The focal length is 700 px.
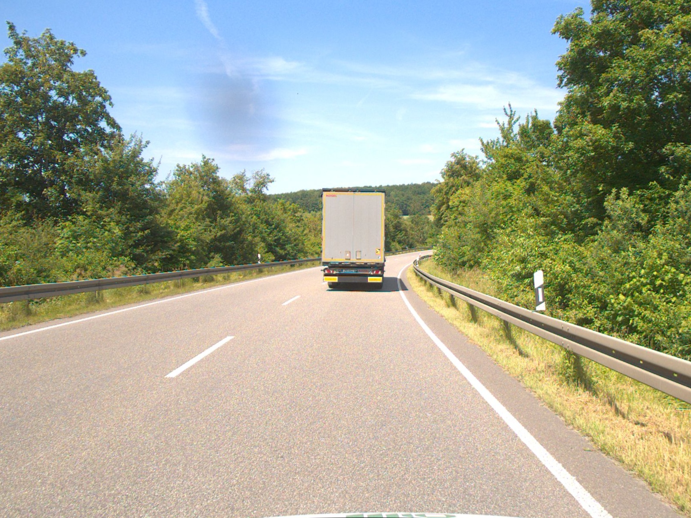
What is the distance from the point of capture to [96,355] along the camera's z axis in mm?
10394

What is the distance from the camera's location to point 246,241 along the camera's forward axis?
4907 cm

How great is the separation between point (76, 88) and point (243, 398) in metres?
27.9

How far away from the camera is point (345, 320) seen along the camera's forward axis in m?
16.2

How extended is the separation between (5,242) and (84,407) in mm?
18110

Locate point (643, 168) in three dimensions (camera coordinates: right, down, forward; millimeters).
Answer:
(8175, -2380, 18903)

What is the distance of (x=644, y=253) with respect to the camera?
14.1 m

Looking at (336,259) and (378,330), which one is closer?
(378,330)

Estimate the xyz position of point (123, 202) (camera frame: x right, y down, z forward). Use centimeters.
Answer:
(-1017, -246, 3224)

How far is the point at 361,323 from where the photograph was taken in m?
15.4

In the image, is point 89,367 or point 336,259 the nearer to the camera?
point 89,367

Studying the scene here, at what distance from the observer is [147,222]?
32471 millimetres

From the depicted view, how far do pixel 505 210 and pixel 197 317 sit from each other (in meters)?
21.5

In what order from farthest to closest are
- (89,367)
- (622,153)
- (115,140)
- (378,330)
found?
1. (115,140)
2. (622,153)
3. (378,330)
4. (89,367)

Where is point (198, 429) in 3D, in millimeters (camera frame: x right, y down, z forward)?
(-1306, 1442, 6226)

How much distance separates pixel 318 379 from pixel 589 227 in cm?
1211

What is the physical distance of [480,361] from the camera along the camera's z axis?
1006 centimetres

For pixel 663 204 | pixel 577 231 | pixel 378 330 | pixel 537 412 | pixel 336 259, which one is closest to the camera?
pixel 537 412

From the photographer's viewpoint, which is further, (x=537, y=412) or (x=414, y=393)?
(x=414, y=393)

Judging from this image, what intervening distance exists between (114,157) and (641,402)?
1247 inches

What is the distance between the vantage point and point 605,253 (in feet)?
45.6

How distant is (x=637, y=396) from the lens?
27.2 feet

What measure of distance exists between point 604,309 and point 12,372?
11379 millimetres
